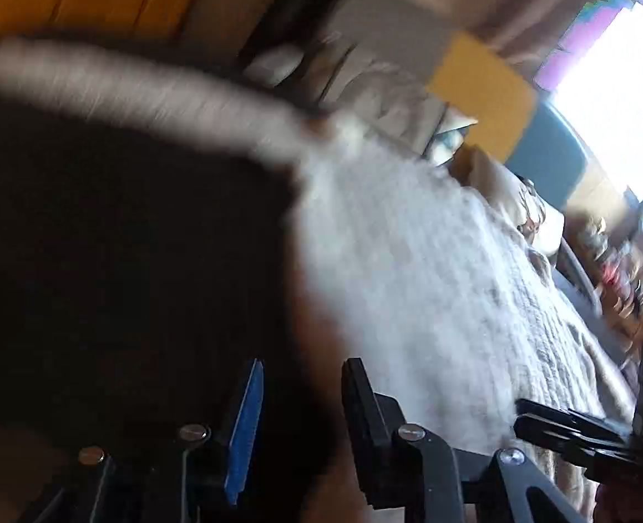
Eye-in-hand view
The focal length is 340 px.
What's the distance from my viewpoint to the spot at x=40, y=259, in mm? 142
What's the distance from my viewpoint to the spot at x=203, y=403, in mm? 139
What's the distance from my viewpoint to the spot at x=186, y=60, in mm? 426
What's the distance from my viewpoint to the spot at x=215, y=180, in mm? 257
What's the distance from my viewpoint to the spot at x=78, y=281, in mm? 148
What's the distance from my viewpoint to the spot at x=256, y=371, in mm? 109
